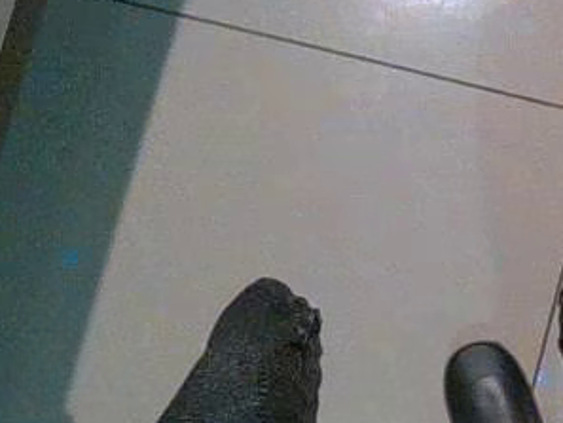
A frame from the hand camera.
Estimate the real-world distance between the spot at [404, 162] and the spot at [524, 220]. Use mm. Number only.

114

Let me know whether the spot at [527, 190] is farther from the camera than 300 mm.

yes

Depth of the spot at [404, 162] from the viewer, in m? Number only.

0.663

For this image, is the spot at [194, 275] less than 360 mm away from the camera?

no

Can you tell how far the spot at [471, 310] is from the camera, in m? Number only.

0.643

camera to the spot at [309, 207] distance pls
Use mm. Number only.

675

